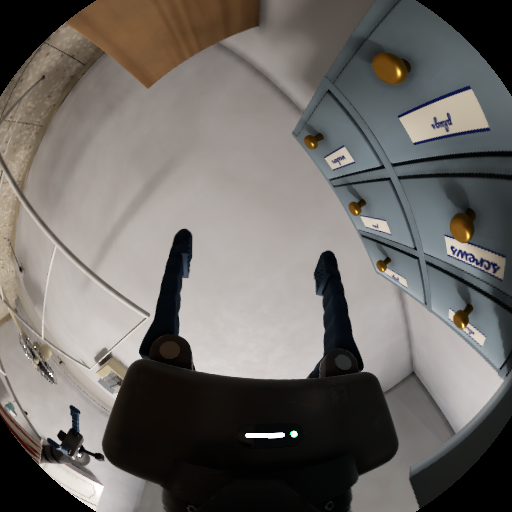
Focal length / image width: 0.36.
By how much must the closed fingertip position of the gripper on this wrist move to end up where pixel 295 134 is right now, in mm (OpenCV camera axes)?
(59, -181, 51)

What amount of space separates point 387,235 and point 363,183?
2.87 inches

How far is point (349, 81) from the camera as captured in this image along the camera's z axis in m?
0.074

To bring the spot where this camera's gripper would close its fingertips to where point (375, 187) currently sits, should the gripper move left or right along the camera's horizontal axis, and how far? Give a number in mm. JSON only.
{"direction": "right", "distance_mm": 122}

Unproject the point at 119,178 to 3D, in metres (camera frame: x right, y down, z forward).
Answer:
(-0.461, -0.262, 0.453)

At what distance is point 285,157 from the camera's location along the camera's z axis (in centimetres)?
45.1

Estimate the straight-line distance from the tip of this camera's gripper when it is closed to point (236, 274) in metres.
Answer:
0.382

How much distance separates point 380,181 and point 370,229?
10.2cm

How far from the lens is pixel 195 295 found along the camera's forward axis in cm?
57.1

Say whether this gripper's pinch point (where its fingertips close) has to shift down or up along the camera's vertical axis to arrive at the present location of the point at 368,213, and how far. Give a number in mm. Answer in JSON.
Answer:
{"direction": "up", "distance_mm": 52}

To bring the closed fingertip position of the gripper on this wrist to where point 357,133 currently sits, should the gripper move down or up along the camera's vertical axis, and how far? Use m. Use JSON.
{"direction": "up", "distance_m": 0.104}

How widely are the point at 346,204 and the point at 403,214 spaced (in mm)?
120

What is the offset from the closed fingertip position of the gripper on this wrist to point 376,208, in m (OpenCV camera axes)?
(0.139, -0.052, -0.003)

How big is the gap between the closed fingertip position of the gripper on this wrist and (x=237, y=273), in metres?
0.380

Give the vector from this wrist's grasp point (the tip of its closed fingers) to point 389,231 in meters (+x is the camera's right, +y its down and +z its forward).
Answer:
(0.157, -0.026, -0.003)

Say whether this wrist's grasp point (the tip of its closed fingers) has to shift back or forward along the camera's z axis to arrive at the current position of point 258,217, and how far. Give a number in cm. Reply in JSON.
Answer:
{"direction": "forward", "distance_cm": 32.4}

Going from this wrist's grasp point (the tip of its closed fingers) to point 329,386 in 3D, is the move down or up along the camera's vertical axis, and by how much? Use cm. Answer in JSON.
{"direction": "down", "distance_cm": 4.8}

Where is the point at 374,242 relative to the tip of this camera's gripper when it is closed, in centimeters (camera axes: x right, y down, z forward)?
(17.7, -1.8, 5.6)

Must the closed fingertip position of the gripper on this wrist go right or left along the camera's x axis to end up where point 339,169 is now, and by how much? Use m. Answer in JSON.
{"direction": "right", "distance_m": 0.104}

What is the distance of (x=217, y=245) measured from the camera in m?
0.523
